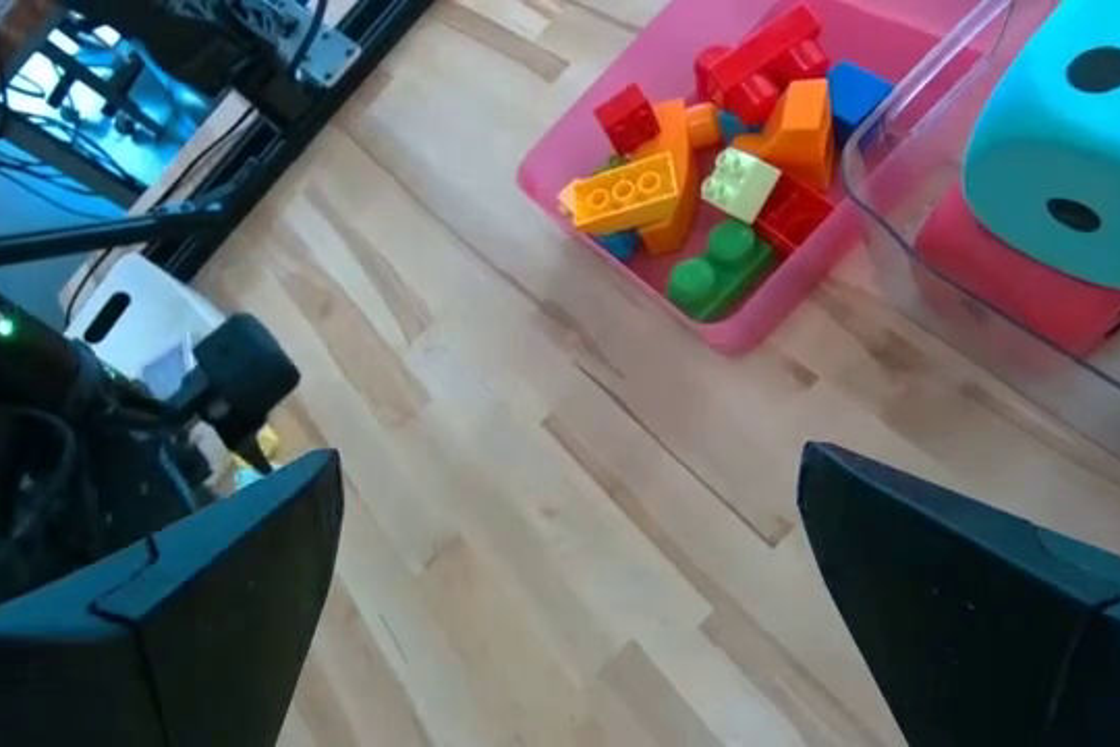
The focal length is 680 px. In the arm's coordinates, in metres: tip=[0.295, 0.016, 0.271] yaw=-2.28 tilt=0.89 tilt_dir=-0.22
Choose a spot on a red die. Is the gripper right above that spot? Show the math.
Red die: at (1036, 270)
Going straight down, the gripper lands at: (828, 601)
Gap right in the image ≈ 0.107 m
Gap up in the image ≈ 0.118 m
Image right, in the arm's axes = (cos(yaw), sin(yaw)) = (cos(-2.28), sin(-2.28)) = (-0.651, -0.759)
Image up, in the arm's axes = (-sin(yaw), cos(yaw)) = (0.759, -0.651)
Move = gap right * image right + gap up * image up = 0.107 * (-0.651, -0.759) + 0.118 * (0.759, -0.651) = (0.020, -0.158) m
New position = tip + move = (0.295, 0.016) + (0.020, -0.158) = (0.315, -0.142) m
Distance to move = sqrt(0.020^2 + (-0.158)^2) = 0.159 m
Lined up (within 0.02 m)? 0.159 >= 0.02, so no
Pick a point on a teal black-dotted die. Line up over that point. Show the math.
Teal black-dotted die: at (1087, 144)
Going straight down, the gripper lands at: (828, 601)
Gap right in the image ≈ 0.114 m
Gap up in the image ≈ 0.120 m
Image right, in the arm's axes = (cos(yaw), sin(yaw)) = (cos(-2.28), sin(-2.28)) = (-0.651, -0.759)
Image up, in the arm's axes = (-sin(yaw), cos(yaw)) = (0.759, -0.651)
Move = gap right * image right + gap up * image up = 0.114 * (-0.651, -0.759) + 0.120 * (0.759, -0.651) = (0.017, -0.165) m
New position = tip + move = (0.295, 0.016) + (0.017, -0.165) = (0.312, -0.149) m
Distance to move = sqrt(0.017^2 + (-0.165)^2) = 0.166 m
Already lined up (within 0.02 m)? 0.166 >= 0.02, so no
